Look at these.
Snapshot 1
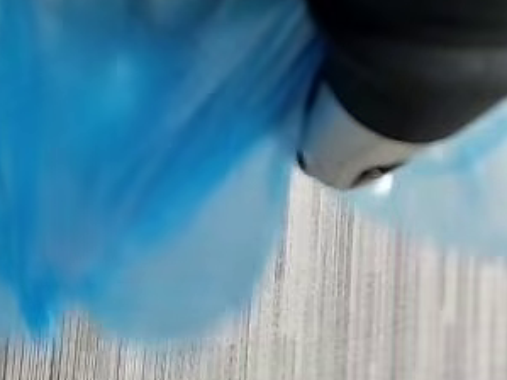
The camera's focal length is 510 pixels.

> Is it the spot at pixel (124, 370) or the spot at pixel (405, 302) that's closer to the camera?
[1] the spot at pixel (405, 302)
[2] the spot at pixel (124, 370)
2
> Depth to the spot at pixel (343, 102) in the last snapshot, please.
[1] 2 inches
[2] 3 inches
2
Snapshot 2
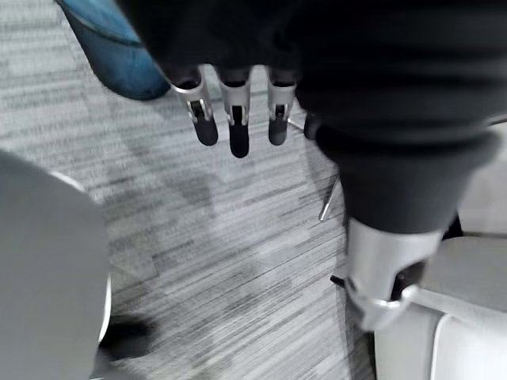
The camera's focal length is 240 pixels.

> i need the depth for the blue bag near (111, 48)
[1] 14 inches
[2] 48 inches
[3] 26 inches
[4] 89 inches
1
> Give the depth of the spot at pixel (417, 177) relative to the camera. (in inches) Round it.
2 inches.
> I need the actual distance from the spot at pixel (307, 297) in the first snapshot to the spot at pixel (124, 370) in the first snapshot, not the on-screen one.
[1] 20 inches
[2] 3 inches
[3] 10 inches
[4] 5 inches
3
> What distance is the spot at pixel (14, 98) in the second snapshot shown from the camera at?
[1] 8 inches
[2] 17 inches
2
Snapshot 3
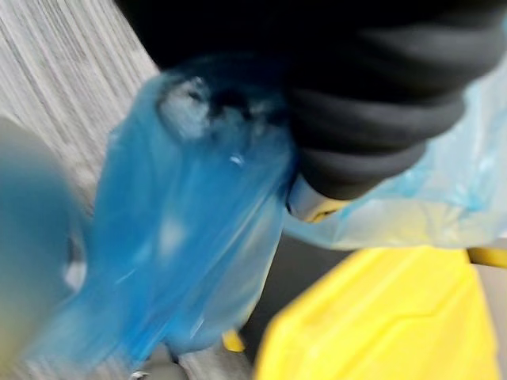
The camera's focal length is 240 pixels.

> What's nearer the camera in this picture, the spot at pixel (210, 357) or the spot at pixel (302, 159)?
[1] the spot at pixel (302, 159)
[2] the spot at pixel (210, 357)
1
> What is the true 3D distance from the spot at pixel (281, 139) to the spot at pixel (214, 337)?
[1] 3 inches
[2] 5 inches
2
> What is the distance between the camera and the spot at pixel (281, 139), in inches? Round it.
3 inches.
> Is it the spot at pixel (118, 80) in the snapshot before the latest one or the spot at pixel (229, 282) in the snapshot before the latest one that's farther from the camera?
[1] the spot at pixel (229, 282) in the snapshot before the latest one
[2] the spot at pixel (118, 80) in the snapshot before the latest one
1
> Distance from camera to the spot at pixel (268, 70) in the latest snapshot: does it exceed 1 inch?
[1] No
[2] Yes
2
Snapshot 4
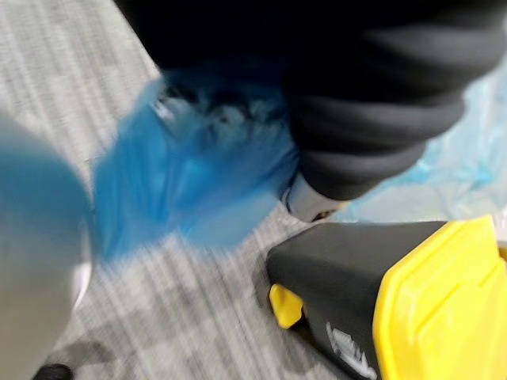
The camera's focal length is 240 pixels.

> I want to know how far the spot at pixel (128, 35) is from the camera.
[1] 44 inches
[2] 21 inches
2
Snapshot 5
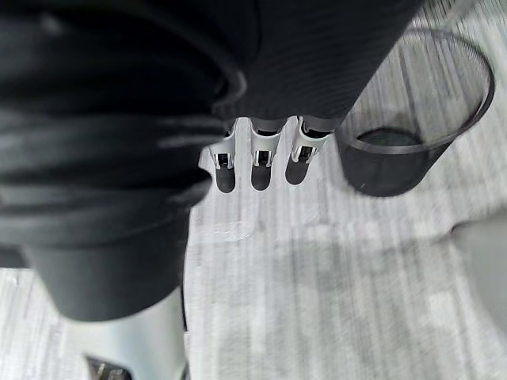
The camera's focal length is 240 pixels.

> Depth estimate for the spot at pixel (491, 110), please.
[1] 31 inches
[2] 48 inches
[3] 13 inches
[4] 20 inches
4
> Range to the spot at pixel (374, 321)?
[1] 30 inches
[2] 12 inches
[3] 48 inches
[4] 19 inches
4
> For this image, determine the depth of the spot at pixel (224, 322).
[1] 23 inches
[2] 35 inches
1
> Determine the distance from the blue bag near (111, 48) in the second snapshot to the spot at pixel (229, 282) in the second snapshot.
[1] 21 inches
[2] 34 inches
1
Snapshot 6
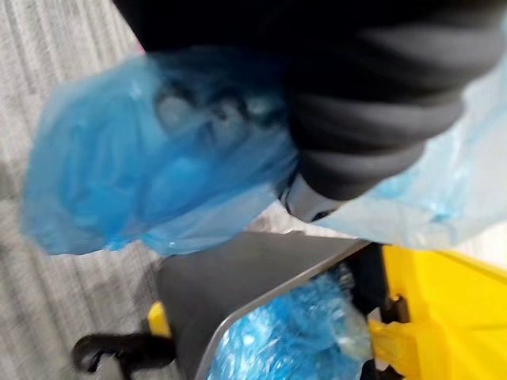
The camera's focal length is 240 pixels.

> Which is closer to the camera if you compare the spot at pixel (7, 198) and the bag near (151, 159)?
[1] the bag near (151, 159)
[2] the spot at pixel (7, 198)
1
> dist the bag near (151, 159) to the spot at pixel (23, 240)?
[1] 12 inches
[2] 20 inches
2
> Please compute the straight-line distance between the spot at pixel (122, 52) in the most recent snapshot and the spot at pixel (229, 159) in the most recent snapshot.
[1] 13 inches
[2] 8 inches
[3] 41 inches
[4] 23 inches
4
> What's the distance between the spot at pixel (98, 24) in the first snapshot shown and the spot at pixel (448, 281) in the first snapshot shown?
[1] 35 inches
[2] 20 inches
1
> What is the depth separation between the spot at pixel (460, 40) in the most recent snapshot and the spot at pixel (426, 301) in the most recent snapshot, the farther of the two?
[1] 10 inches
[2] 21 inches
1
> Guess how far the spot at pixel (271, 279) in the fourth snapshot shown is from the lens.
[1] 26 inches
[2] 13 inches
1
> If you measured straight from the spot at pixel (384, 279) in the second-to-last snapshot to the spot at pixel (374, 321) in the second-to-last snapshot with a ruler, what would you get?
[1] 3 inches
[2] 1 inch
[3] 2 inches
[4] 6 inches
1
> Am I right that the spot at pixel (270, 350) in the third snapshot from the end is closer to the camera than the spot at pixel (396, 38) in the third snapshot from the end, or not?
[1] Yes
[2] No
2
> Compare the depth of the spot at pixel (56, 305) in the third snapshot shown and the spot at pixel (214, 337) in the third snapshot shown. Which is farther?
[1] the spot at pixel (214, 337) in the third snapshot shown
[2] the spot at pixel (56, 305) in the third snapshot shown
1
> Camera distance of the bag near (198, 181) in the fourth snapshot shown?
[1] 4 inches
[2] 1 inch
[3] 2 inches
1
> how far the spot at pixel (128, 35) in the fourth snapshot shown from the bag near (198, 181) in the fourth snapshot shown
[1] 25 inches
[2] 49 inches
1
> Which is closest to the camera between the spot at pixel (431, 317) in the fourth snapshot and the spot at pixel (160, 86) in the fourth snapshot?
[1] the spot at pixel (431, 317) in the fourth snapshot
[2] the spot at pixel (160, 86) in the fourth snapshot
2
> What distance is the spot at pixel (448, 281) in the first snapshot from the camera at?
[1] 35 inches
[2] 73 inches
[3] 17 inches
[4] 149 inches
1
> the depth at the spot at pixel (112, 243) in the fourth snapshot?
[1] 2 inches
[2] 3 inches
2
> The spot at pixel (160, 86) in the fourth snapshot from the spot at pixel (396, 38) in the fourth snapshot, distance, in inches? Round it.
3 inches.
